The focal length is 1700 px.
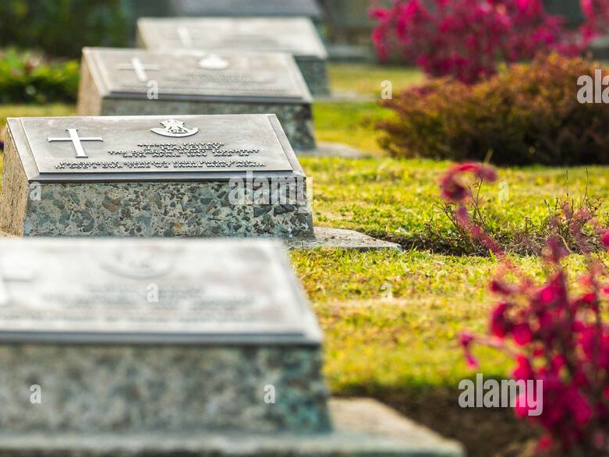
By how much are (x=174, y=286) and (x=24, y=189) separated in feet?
8.24

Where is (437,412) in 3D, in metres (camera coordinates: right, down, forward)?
(0.40, 0.56, 5.16)

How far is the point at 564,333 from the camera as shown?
15.4 ft

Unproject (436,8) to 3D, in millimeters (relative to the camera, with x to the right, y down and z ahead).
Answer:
(1337, -2227, 17249)

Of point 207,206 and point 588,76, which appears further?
point 588,76

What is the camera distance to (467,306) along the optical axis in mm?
6032

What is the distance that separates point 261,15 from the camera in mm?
16401

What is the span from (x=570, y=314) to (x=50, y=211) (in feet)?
9.87

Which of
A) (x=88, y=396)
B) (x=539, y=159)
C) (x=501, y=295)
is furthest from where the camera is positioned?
(x=539, y=159)

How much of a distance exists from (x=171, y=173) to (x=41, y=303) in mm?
2615

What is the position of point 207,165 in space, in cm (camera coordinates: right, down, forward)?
(-42, -27, 724)

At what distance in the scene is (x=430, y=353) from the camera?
5.44 m

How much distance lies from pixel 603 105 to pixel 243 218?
12.8ft

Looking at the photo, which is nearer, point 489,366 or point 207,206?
point 489,366

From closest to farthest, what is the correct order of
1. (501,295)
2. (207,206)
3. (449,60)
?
(501,295) < (207,206) < (449,60)

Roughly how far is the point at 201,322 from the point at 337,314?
1.42m

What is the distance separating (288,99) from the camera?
1034 cm

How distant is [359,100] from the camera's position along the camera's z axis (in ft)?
44.4

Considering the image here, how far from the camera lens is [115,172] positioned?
712cm

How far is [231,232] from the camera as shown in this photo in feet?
24.0

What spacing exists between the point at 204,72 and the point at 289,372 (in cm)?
599

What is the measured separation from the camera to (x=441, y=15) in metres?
13.1
